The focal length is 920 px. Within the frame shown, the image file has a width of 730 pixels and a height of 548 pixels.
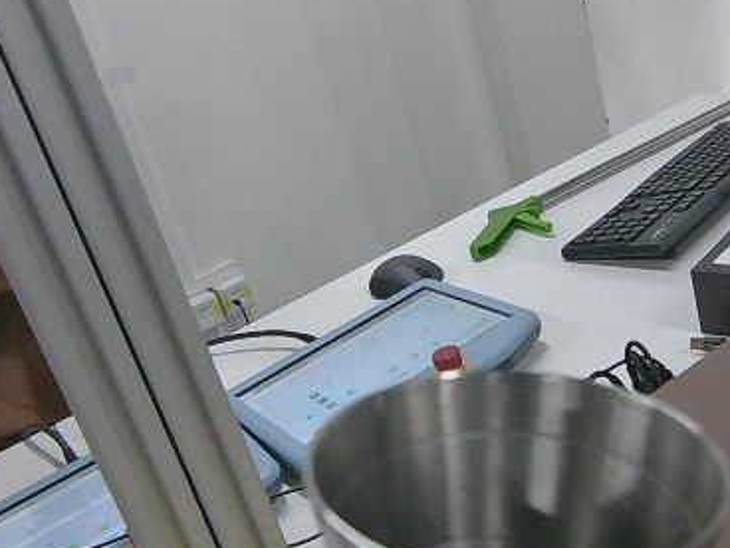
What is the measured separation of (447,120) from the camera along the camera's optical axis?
264.6 cm

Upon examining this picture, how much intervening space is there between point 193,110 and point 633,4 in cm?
115.5

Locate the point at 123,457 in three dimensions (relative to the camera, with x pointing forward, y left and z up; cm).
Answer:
(41.9, 10.7, -8.2)

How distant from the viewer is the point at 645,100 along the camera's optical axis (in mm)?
2323

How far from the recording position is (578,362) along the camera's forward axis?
884 mm

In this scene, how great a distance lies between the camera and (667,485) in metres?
0.189

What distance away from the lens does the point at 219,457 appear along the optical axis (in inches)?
17.34

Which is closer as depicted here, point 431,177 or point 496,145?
point 496,145

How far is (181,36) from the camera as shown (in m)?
2.395

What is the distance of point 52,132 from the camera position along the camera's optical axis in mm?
377

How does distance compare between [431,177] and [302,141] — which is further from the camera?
[431,177]

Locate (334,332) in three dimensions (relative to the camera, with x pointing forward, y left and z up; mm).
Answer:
(1046, 34, -66)

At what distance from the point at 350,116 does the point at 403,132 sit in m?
0.190

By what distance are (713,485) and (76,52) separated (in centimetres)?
29.9

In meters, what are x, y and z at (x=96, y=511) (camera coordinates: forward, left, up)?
(0.860, 0.244, -0.216)

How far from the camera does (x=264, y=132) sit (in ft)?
8.381

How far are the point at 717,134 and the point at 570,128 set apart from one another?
108.4cm

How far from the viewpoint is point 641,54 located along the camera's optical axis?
7.506 feet

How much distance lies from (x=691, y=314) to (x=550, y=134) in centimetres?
159.0

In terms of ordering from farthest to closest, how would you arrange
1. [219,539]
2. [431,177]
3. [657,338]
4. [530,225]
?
[431,177]
[530,225]
[657,338]
[219,539]

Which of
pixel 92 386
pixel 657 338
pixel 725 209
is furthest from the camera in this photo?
pixel 725 209

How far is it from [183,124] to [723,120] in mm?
1454

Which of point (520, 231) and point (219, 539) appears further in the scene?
point (520, 231)
